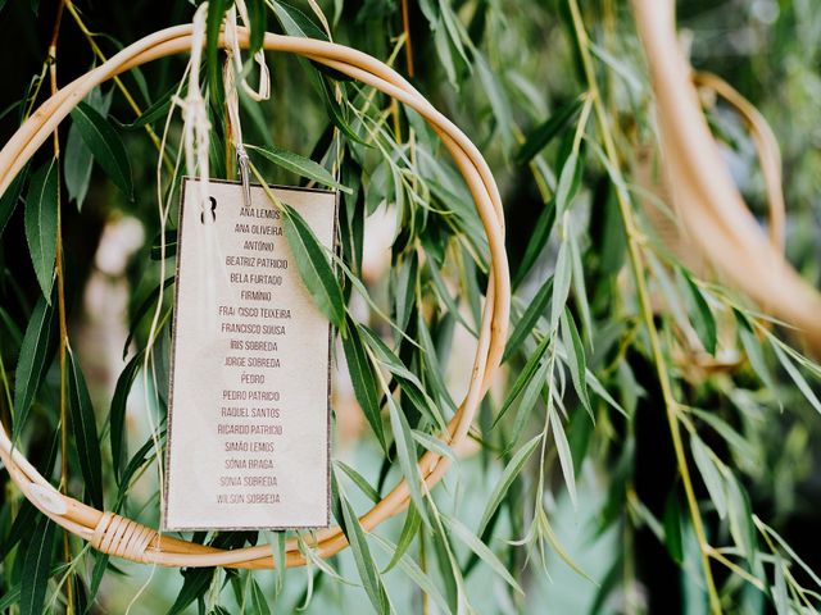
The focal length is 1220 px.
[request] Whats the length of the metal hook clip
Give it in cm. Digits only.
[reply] 3.5
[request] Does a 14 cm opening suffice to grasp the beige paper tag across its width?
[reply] Yep
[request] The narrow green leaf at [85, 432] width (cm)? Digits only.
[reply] 1.5
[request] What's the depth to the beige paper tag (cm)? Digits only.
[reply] 68.1
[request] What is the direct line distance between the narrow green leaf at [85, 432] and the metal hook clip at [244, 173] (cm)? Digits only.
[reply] 20.9
